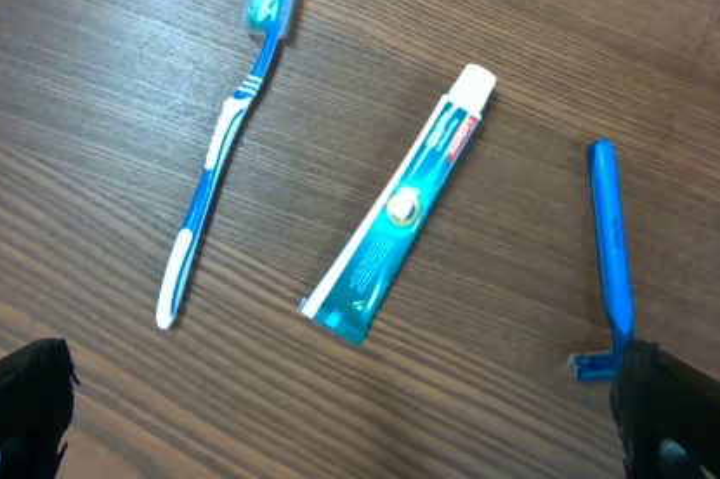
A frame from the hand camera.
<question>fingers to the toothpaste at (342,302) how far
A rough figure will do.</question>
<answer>The gap is 176 mm.</answer>
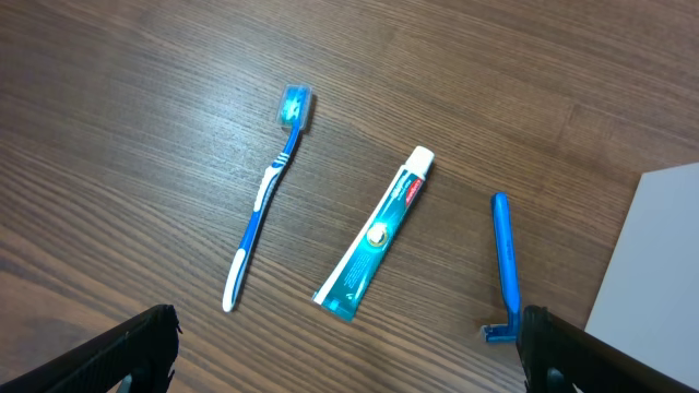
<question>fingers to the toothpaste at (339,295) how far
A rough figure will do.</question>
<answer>The gap is 180 mm.</answer>
